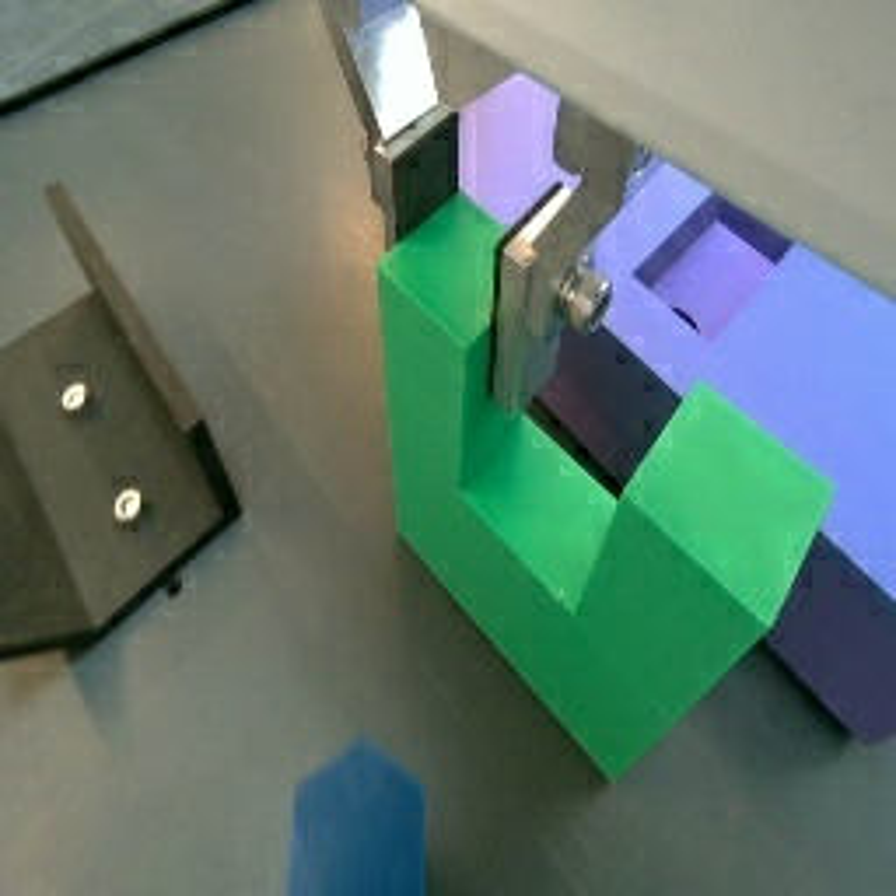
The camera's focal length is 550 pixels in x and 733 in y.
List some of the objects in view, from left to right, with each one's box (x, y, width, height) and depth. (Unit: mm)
- black metal bracket: [0, 186, 242, 472], 213 mm
- blue plastic part: [287, 742, 137, 154], 82 mm
- purple block: [542, 164, 354, 578], 225 mm

